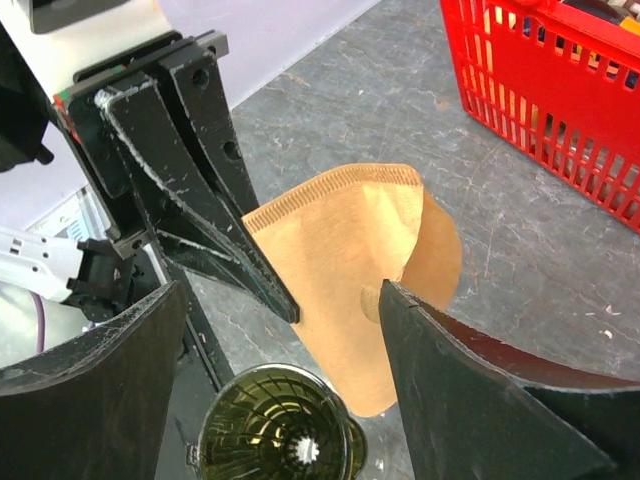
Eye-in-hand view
[INFO] the surface at column 627, row 207 depth estimate: 17.6 inches
[INFO] distance from camera to the surface at column 470, row 68: 19.6 inches
[INFO] the surface at column 124, row 87 distance from viewpoint: 6.0 inches
[INFO] Distance (the surface at column 343, row 101, the surface at column 120, row 437): 25.5 inches
[INFO] the surface at column 419, row 426 observed depth: 4.2 inches
[INFO] camera depth of the surface at column 343, row 101: 26.6 inches
[INFO] the surface at column 38, row 458 camera depth: 2.3 inches
[INFO] estimated depth of the surface at column 120, row 437: 3.4 inches
